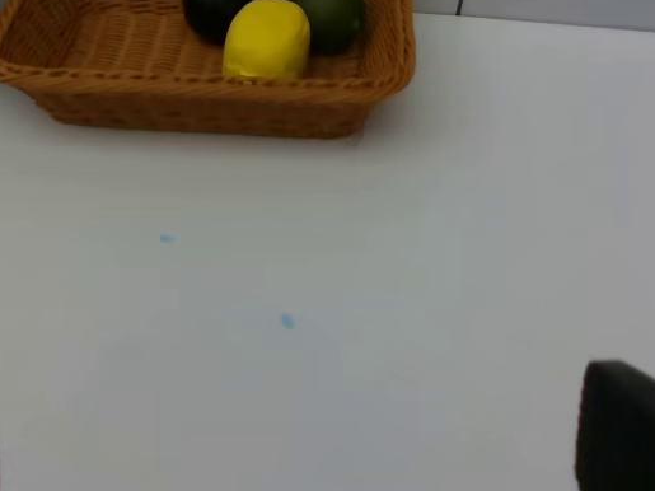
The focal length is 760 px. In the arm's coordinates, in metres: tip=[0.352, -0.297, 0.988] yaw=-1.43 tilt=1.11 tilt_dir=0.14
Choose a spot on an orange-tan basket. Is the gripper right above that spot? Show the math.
Orange-tan basket: pixel (199, 108)
Spot straight below the gripper: below the picture
Error right in the picture: about -0.044 m
Error up in the picture: about 0.337 m
Picture right, in the arm's axes = (cos(yaw), sin(yaw)) = (cos(-1.43), sin(-1.43)) = (0.140, -0.990)
Picture up, in the arm's axes = (-sin(yaw), cos(yaw)) = (0.990, 0.140)
Move = error right * picture right + error up * picture up = -0.044 * (0.140, -0.990) + 0.337 * (0.990, 0.140) = (0.327, 0.091) m
Target = tip + move = (0.352, -0.297) + (0.327, 0.091) = (0.679, -0.206) m
Length of the move = sqrt(0.327^2 + 0.091^2) = 0.339 m
Lined up (within 0.02 m)? 0.339 >= 0.02, so no
